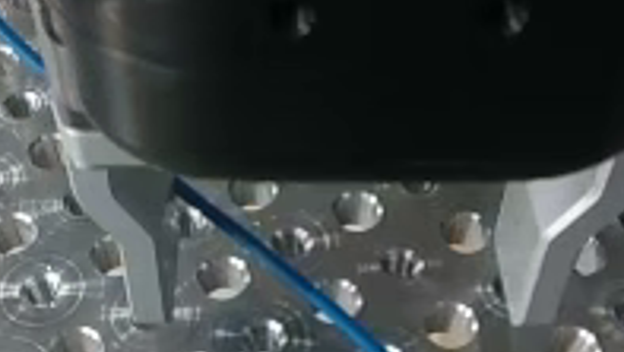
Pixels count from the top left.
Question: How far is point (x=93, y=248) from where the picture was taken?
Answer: 17.2 cm

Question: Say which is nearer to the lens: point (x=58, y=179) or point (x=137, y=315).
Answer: Point (x=137, y=315)

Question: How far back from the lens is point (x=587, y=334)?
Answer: 16.4 cm

